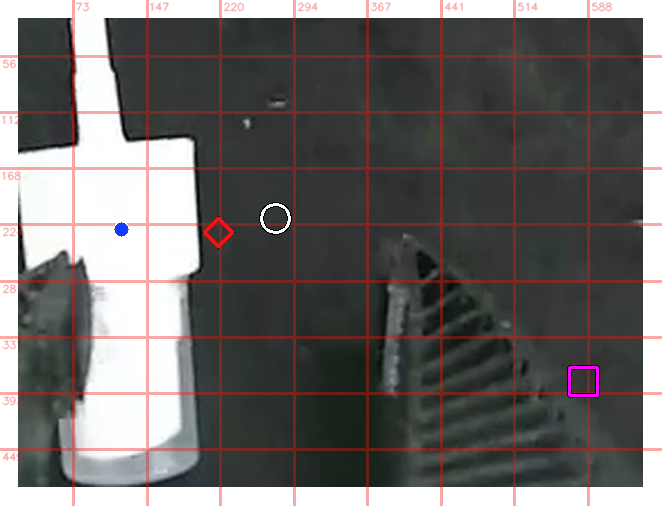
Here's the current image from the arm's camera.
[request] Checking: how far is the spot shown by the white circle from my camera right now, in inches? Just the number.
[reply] 5.7
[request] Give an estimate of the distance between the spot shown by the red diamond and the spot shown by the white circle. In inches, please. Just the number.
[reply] 0.3
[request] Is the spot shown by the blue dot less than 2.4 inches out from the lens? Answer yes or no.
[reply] no
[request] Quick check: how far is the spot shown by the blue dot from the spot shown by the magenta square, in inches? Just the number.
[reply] 2.6
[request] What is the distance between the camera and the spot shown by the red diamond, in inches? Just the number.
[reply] 5.7
